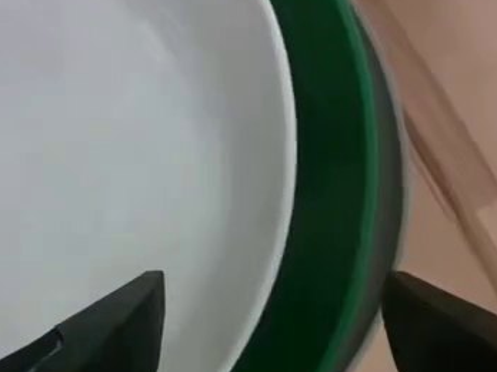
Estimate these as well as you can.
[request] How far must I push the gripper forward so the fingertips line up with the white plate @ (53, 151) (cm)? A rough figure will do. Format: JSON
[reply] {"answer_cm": 9}
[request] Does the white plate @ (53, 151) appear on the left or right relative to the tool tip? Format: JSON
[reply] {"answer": "left"}
